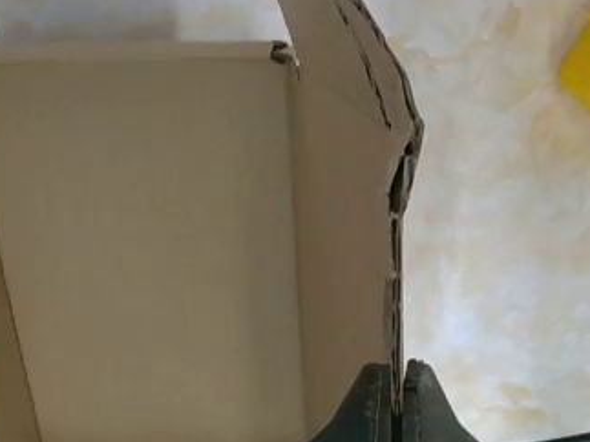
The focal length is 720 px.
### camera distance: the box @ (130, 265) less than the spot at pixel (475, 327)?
yes

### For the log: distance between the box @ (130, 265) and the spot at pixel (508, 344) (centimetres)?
25.1

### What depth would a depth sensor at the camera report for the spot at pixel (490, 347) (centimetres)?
44.5

